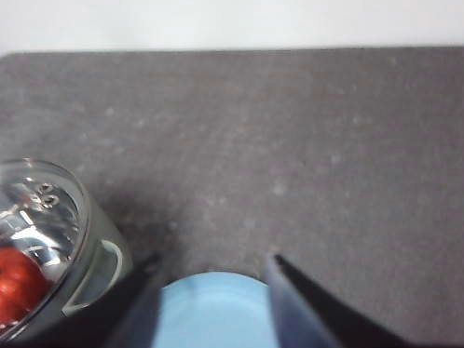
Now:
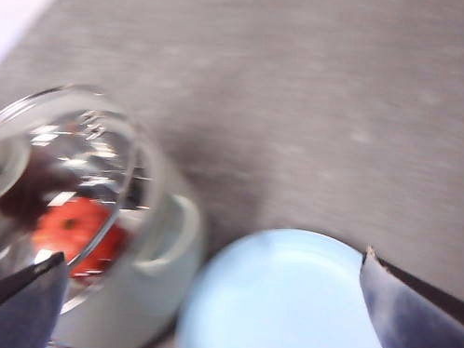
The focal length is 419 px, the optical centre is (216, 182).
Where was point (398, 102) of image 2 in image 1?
[309, 161]
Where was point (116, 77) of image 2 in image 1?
[53, 135]
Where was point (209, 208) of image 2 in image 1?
[136, 256]
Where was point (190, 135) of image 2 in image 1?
[124, 188]
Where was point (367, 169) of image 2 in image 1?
[284, 218]
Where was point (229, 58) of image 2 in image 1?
[164, 120]
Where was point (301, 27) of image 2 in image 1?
[228, 96]
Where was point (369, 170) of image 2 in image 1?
[285, 218]
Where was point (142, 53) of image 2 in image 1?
[81, 114]
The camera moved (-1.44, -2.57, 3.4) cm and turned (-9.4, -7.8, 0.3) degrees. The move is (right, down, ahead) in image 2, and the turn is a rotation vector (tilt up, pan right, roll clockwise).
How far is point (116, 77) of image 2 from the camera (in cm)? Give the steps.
Match in image 1: (53, 135)
Lens distortion: small
With the camera's turn undone = (53, 135) rotated by (9.4, 7.8, -0.3) degrees = (111, 68)
Disparity in y = 68 - 77 = -9 px, too small to triangulate
Depth by eye ~ 72.1 cm
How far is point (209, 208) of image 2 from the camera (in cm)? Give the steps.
Match in image 1: (136, 256)
Lens distortion: small
With the camera's turn undone = (136, 256) rotated by (9.4, 7.8, -0.3) degrees = (195, 186)
Disparity in y = 186 - 208 = -22 px
Pixels from centre = 186 - 182 = 4 px
Depth = (focal length * move down - pixels from centre * move ahead) / disparity = (419 * (-2.57) - 4 * 3.4) / (-22) = (-1076.83 - 13.6) / (-22) = -1090.43 / (-22) = 49.6 cm
